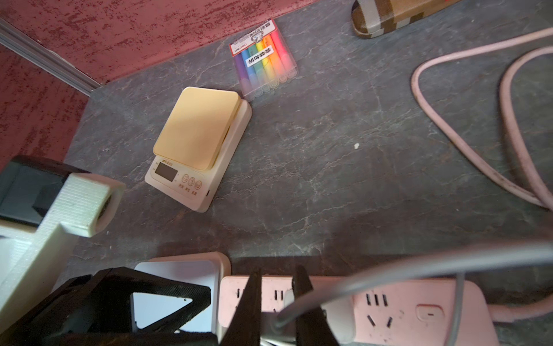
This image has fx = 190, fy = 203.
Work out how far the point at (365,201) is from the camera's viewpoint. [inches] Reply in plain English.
The camera is 8.6 inches from the point at (365,201).
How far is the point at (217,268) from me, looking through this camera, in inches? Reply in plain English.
The point at (217,268) sits about 8.7 inches away.
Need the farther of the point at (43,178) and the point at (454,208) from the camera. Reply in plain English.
The point at (454,208) is the farther one.
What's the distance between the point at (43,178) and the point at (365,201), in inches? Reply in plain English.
~10.1 inches
